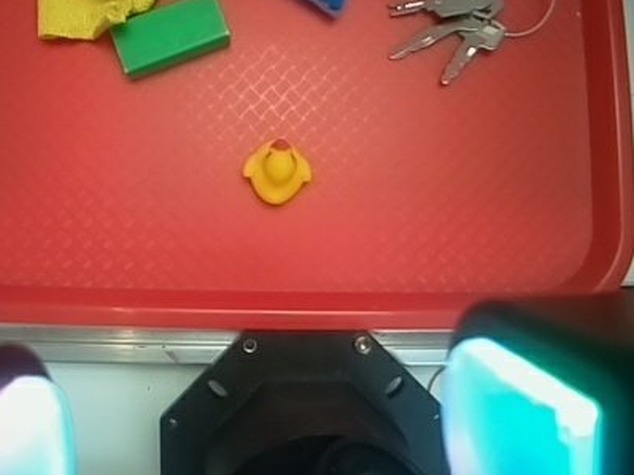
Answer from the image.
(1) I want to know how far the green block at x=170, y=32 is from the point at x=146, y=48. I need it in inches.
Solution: It comes to 0.6 in.
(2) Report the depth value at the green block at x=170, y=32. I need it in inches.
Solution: The depth is 10.4 in.
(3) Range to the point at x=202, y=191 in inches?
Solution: About 11.0 in from the camera.
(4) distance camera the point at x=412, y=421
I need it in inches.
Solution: 10.9 in.
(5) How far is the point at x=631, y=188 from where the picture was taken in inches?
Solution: Roughly 11.7 in.
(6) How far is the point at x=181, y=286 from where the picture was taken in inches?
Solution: 11.0 in or so.
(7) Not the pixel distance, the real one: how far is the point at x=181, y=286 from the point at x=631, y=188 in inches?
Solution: Somewhere around 9.9 in.
